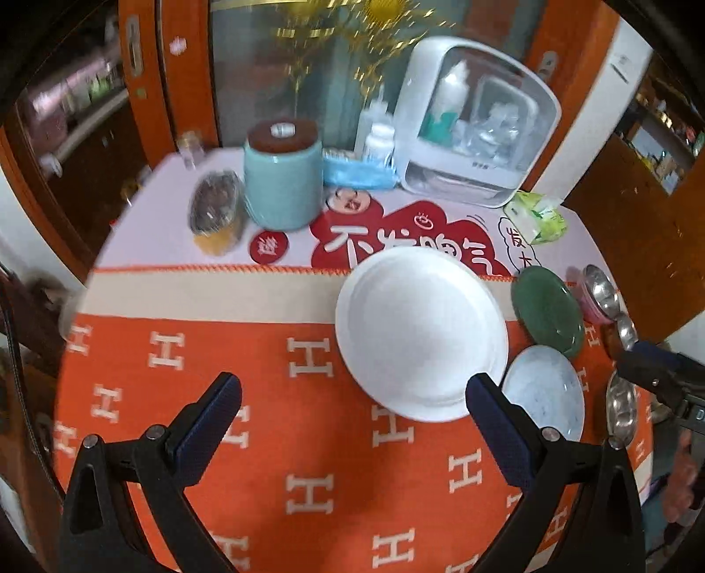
[request] The spot at [173, 351] vs the spot at [221, 466]: how much deeper into the scene is the first?
[reply] That's about 0.048 m.
[request] What's the depth of the spot at [361, 169] in this frame?
[reply] 0.411 m from the camera.
[request] Estimate how far the spot at [173, 351] lies from the spot at [221, 466] in the physical scene.
[reply] approx 0.142 m
[request] The spot at [511, 178] or the spot at [541, 417]: which one is nearer the camera?
[reply] The spot at [541, 417] sits closer.
[request] In this photo, does the spot at [380, 403] lie less than 0.6 m from the point the shot was taken from? Write 1 for yes and 0 for no.
[reply] 1
[request] Say the depth of the spot at [462, 428].
[reply] That's 0.273 m.
[request] Judging from the image, how far is the spot at [462, 428] from the spot at [361, 169]?
[reply] approx 0.405 m
